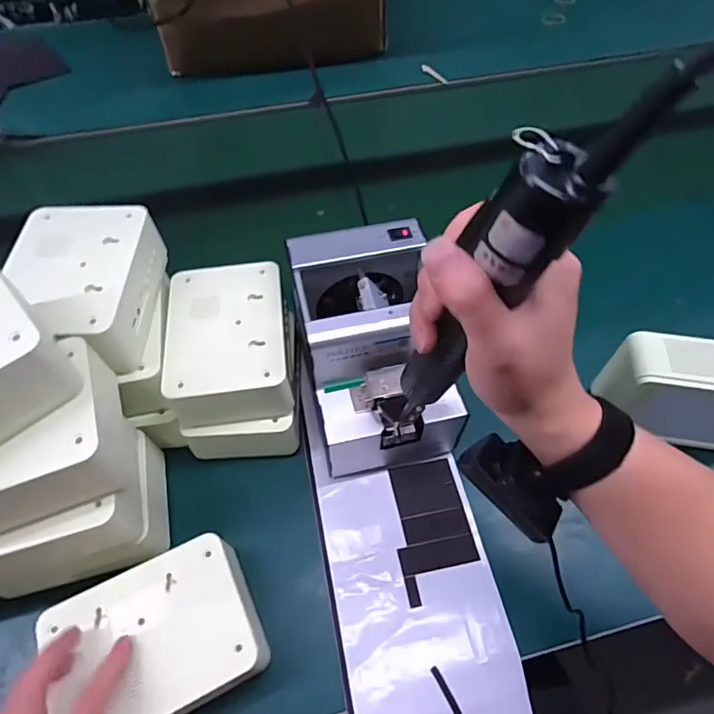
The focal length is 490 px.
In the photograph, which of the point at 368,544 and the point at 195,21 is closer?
the point at 368,544

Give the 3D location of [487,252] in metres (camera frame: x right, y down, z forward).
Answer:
(0.057, -0.046, 0.216)

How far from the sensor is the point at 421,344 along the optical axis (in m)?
0.276

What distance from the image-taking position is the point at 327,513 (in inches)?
17.63

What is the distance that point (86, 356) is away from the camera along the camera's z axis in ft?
1.132

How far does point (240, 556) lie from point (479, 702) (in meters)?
0.222

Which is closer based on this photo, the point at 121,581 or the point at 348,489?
the point at 121,581

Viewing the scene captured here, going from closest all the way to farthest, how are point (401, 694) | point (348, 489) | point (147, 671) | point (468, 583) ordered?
1. point (147, 671)
2. point (401, 694)
3. point (468, 583)
4. point (348, 489)

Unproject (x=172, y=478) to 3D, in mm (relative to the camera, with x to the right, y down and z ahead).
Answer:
(-177, 117, 466)

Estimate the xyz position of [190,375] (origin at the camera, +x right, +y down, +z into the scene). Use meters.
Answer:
(-0.138, 0.016, 0.404)

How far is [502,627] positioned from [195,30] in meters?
0.970

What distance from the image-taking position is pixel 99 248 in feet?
1.323

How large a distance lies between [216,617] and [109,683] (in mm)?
74

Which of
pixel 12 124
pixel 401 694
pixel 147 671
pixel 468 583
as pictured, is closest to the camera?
pixel 147 671

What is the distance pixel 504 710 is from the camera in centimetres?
37.3

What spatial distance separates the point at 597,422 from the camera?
26.9 cm

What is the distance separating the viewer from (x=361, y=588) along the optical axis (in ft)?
1.359

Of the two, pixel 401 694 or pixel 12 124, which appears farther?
pixel 12 124

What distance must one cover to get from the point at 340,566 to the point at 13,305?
0.316 m

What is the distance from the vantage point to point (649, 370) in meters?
0.419

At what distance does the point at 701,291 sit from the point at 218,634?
80.1 centimetres

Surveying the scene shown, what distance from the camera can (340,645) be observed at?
0.387 metres

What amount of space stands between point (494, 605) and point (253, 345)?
11.74 inches
